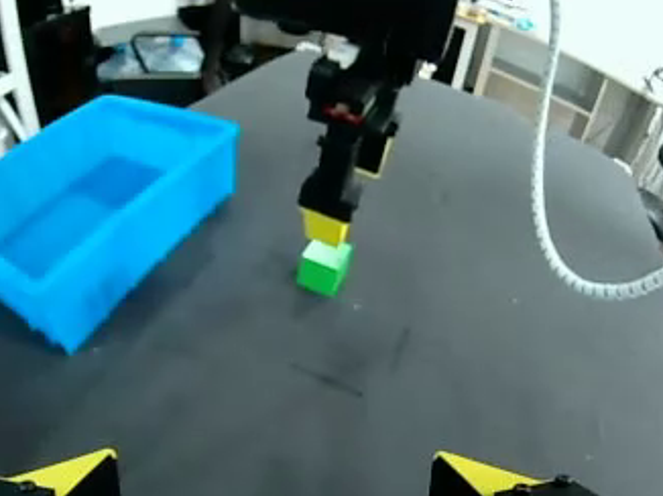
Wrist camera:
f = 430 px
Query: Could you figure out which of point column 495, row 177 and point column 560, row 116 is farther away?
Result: point column 560, row 116
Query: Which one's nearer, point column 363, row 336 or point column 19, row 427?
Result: point column 19, row 427
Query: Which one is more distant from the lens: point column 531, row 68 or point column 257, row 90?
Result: point column 531, row 68
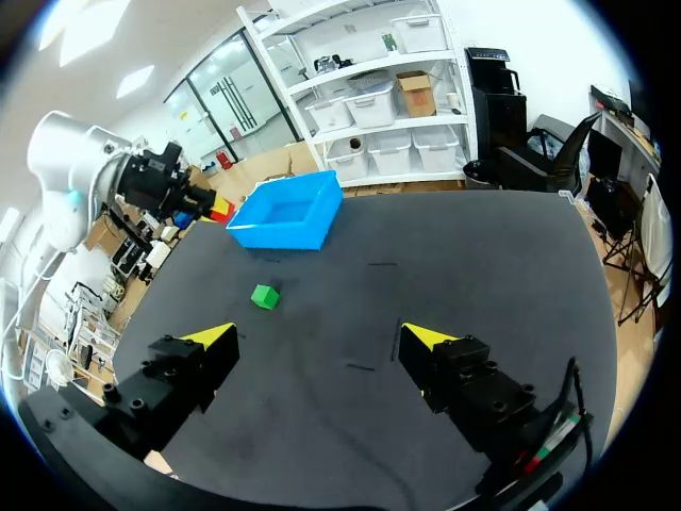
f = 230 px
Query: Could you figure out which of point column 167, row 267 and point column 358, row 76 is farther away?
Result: point column 358, row 76
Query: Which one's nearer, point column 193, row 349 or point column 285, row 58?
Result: point column 193, row 349
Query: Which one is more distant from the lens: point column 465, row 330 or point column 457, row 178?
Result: point column 457, row 178
